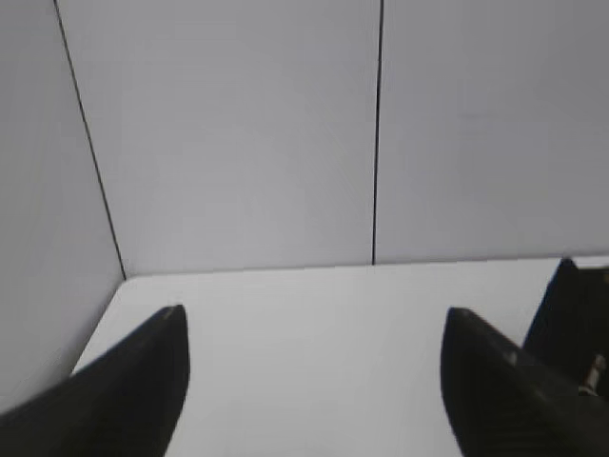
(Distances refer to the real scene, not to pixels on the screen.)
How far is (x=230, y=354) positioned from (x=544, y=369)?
20.33 inches

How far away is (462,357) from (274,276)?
0.610 m

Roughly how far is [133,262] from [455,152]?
482 mm

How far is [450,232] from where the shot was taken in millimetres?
673

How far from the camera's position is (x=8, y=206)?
17.80 inches

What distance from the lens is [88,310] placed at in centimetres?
59.6

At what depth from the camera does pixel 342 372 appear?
1.734ft

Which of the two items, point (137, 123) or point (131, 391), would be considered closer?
point (131, 391)

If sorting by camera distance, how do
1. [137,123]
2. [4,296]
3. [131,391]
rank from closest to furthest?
1. [131,391]
2. [4,296]
3. [137,123]

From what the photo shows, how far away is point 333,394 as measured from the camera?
0.503 metres

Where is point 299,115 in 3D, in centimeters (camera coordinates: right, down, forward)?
(-1.0, -12.8, 59.6)

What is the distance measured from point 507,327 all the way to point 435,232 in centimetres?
16.2

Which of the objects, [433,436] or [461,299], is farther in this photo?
[461,299]

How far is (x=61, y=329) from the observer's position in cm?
53.4

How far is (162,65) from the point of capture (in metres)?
0.570

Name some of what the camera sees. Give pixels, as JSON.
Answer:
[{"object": "bag", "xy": [570, 308]}]

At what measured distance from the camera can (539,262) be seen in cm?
68.4

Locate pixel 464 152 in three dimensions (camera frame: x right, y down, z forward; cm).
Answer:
(20.8, -8.3, 62.0)
